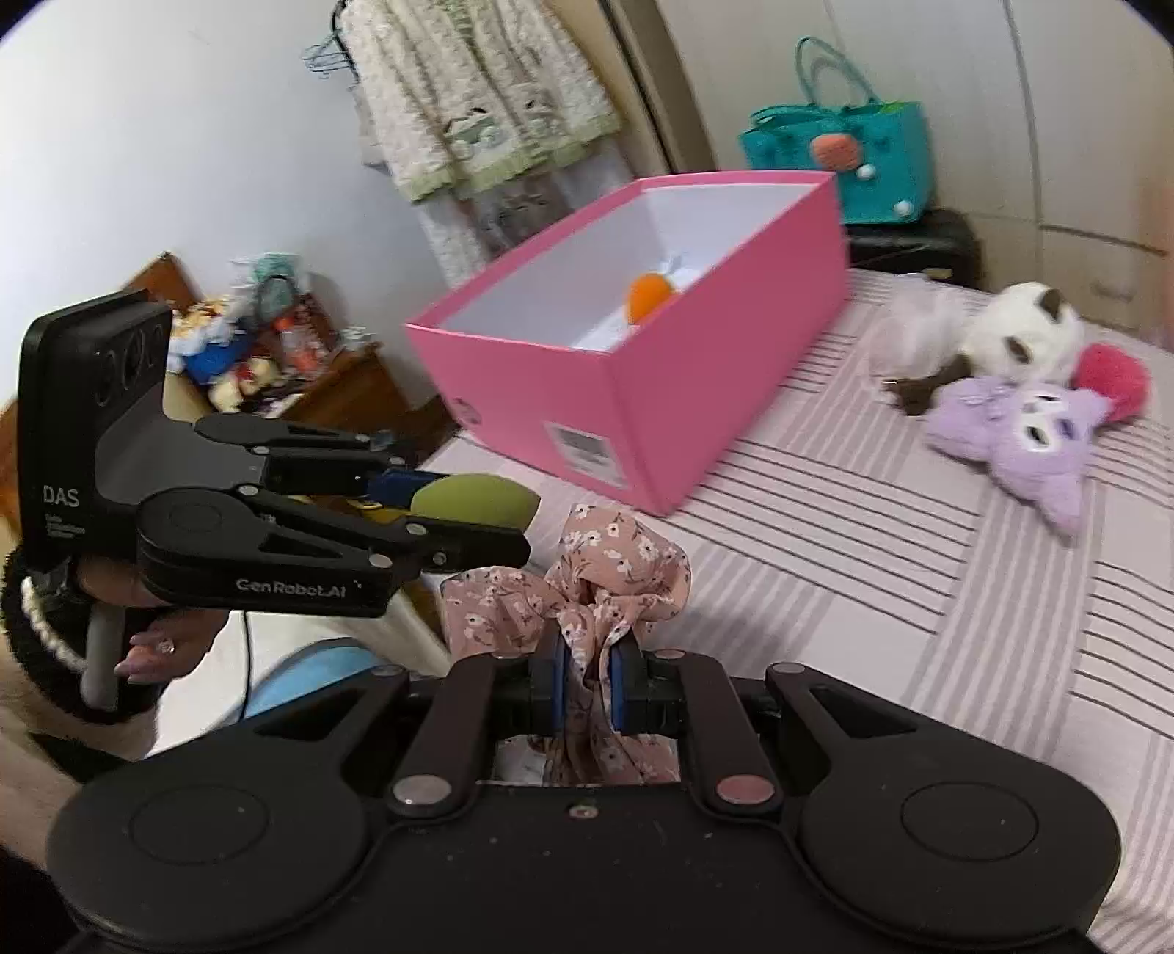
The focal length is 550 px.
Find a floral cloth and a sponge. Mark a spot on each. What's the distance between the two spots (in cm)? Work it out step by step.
Floral cloth: pixel (478, 91), depth ~ 91.7 cm
Sponge: pixel (470, 498), depth ~ 21.5 cm
Offset in the image plane ~ 92.5 cm
Depth offset = 91.7 - 21.5 = 70.2 cm
Distance = sqrt(offset in the image plane**2 + depth offset**2) = sqrt(92.5**2 + 70.2**2) = 116.1 cm
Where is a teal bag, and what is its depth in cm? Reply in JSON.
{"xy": [886, 187], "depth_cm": 68.6}
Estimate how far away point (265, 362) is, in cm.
125.0
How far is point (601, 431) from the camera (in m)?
0.27
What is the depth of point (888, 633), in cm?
20.9
